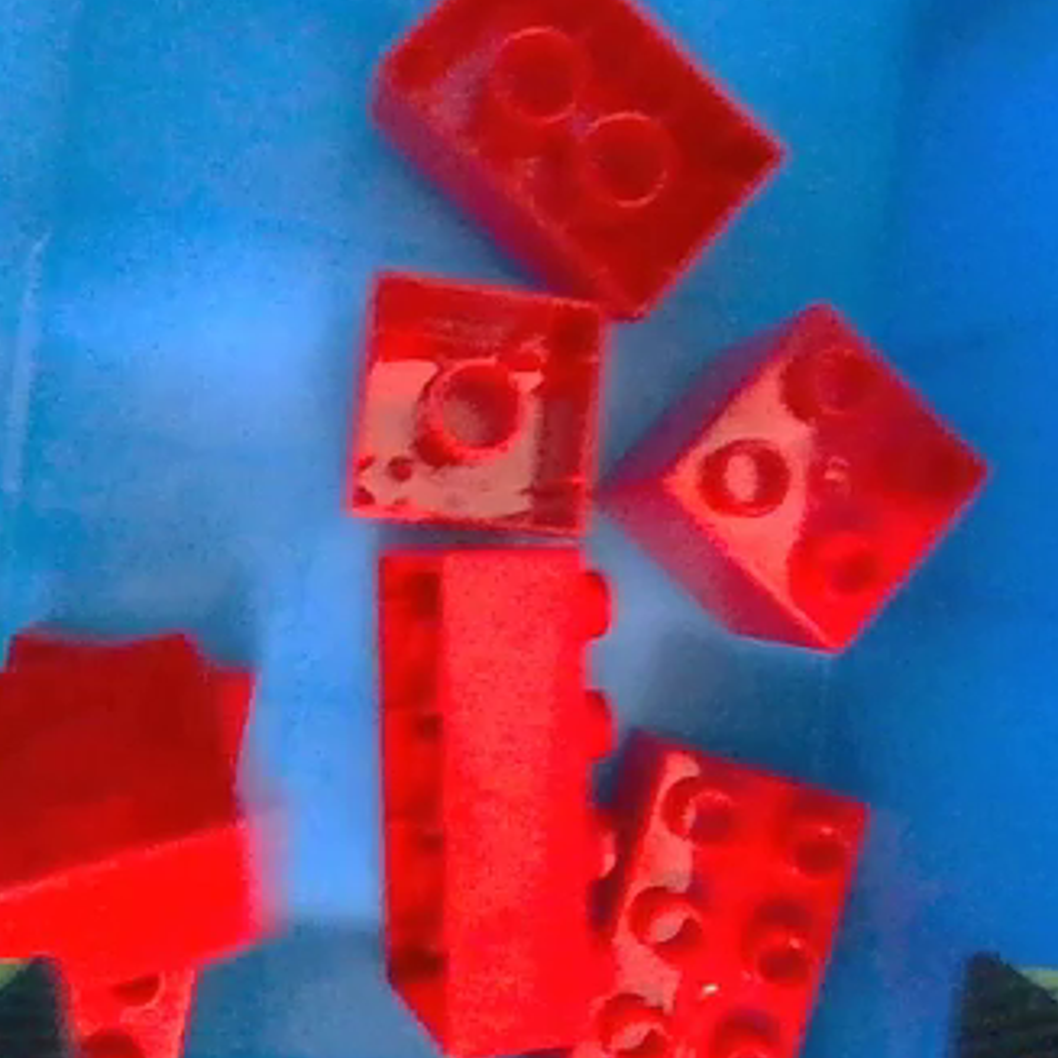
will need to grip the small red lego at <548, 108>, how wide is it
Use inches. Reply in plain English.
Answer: The width of the small red lego at <548, 108> is 1.9 in.
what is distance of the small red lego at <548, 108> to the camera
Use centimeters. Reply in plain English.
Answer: The depth of the small red lego at <548, 108> is 17.0 cm.
